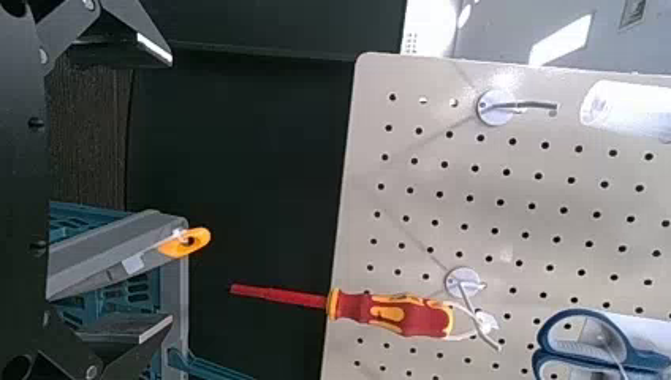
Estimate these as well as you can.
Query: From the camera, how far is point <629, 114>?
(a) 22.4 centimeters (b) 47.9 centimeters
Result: a
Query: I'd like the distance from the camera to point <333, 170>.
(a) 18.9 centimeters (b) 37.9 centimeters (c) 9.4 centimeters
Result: b
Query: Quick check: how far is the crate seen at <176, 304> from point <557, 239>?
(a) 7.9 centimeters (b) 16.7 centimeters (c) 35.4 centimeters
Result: c
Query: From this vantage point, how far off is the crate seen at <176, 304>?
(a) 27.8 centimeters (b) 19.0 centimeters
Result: a
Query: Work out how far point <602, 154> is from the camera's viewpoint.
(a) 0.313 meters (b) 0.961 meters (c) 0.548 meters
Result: a
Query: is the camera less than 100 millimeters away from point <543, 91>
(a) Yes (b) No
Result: b
